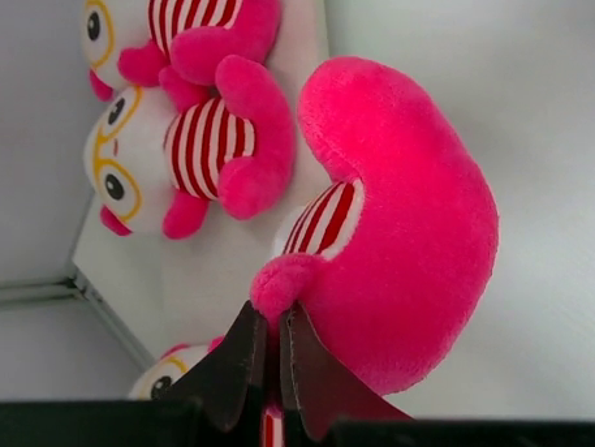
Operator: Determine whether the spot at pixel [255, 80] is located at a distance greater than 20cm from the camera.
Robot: yes
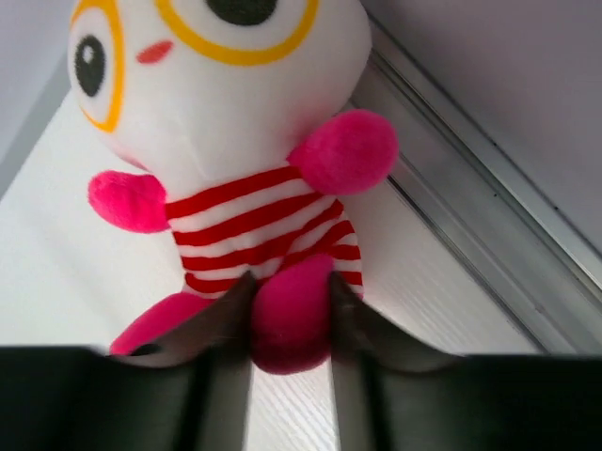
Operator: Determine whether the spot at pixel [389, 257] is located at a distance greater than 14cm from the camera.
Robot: yes
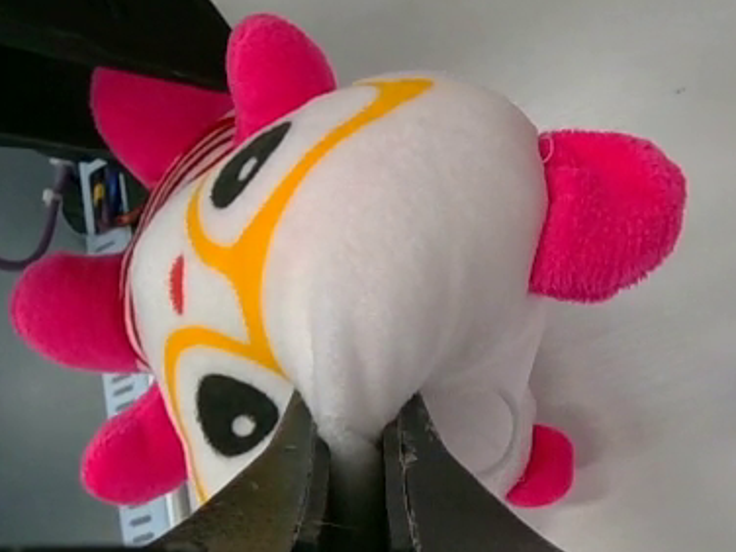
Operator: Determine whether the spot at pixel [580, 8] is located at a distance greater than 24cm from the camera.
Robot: yes
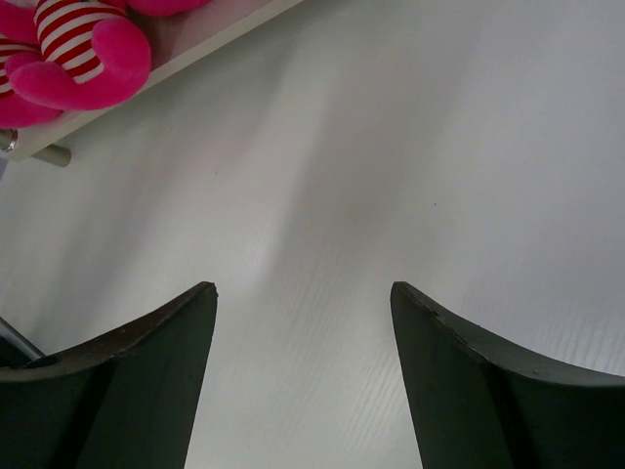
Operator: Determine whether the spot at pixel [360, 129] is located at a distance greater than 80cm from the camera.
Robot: no
